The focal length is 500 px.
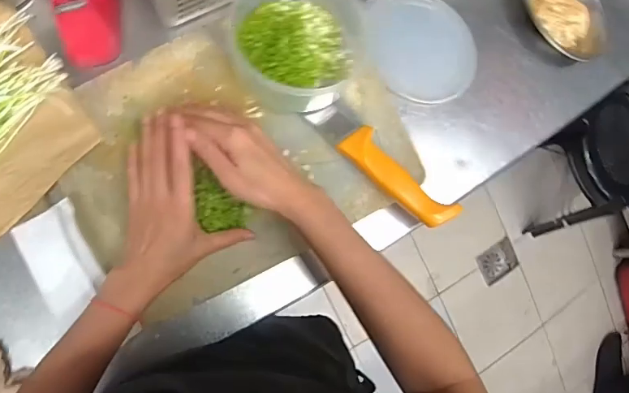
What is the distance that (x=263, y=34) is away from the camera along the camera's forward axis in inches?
19.75

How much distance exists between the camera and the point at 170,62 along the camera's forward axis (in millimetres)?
496

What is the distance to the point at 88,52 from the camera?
1.571 feet

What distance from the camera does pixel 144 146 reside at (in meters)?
0.45

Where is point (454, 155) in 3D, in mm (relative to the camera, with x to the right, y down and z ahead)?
(164, -48, 568)

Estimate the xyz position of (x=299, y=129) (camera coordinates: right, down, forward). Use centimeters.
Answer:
(-1.5, -6.9, 51.1)

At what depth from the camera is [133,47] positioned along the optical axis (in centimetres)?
55.0

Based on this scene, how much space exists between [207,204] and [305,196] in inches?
3.91

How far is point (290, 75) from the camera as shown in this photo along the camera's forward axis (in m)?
0.50

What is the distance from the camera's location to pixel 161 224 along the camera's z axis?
433 mm

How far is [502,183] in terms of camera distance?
5.030 ft

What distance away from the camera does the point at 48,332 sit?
461 millimetres

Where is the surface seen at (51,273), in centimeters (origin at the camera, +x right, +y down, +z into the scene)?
(-25.6, 7.6, 43.7)
